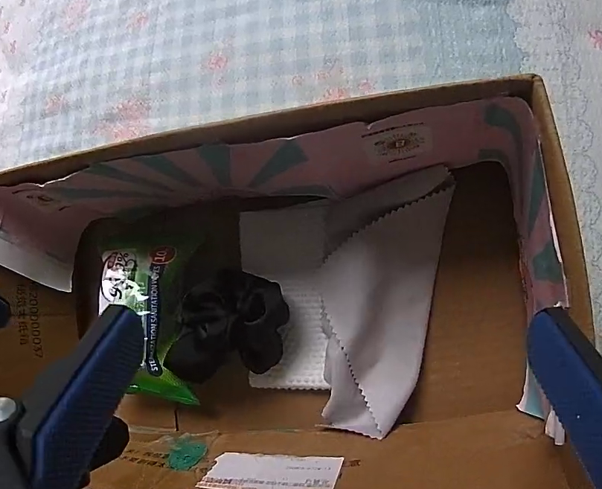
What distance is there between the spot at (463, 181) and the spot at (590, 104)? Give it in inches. Straight line: 3.7in.
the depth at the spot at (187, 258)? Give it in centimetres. 27.5cm or so.
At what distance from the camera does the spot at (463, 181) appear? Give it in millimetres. Looks like 234mm.
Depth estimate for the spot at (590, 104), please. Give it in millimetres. 218mm from the camera.
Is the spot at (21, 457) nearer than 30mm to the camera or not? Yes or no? No
